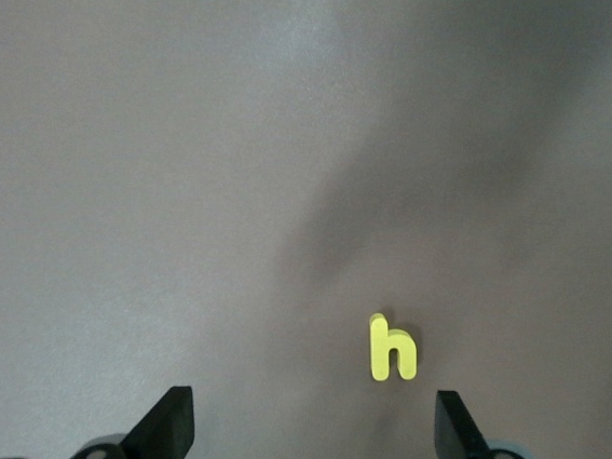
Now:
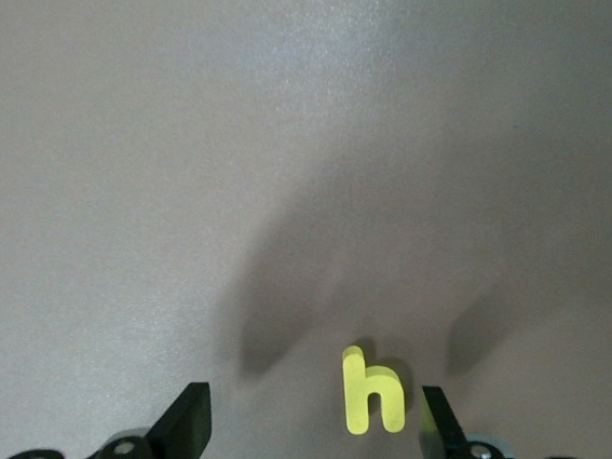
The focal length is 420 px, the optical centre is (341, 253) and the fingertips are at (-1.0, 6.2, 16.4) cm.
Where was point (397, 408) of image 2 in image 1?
[411, 361]
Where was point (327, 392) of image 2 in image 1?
[353, 348]
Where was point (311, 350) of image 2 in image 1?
[335, 316]
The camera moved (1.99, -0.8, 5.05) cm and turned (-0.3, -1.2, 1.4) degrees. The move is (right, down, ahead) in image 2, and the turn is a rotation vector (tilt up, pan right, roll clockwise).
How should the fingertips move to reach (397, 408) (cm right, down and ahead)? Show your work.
Same point in image 1: (411, 361)
Lens distortion: small
With the camera's turn undone = (411, 361) rotated by (0.3, 1.2, -1.4) degrees = (423, 357)
Parallax in y = 357 - 408 = -51 px
Pixels from centre = 357 - 253 = 104 px
Depth = (focal length * move down - pixels from centre * move ahead) / parallax = (420 * (-0.8) - 104 * 5.05) / (-51) = (-336 - 525.2) / (-51) = -861.2 / (-51) = 16.9 cm
Right of the camera = (x - centre x) * depth / focal length = (397 - 341) * 16.9 / 420 = 2.3 cm
Down from the camera = (y - centre y) * depth / focal length = (408 - 253) * 16.9 / 420 = 6.2 cm
From the fingertips = (right, down, depth) - fingertips = (2.3, 6.2, 16.9) - (-1.0, 6.2, 16.4) = (3.3, 0.0, 0.5) cm
Between the fingers? maybe
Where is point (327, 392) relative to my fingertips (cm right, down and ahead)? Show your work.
Same point in image 1: (353, 348)
Lens distortion: small
With the camera's turn undone = (353, 348) rotated by (0.3, 1.2, -1.4) degrees = (364, 345)
Parallax in y = 345 - 392 = -47 px
Pixels from centre = 345 - 253 = 92 px
Depth = (focal length * move down - pixels from centre * move ahead) / parallax = (420 * (-0.8) - 92 * 5.05) / (-47) = (-336 - 464.6) / (-47) = -800.6 / (-47) = 17.0 cm
Right of the camera = (x - centre x) * depth / focal length = (327 - 341) * 17.0 / 420 = -0.6 cm
Down from the camera = (y - centre y) * depth / focal length = (392 - 253) * 17.0 / 420 = 5.6 cm
From the fingertips = (right, down, depth) - fingertips = (-0.6, 5.6, 17.0) - (-1.0, 6.2, 16.4) = (0.4, -0.6, 0.6) cm
Between the fingers? maybe
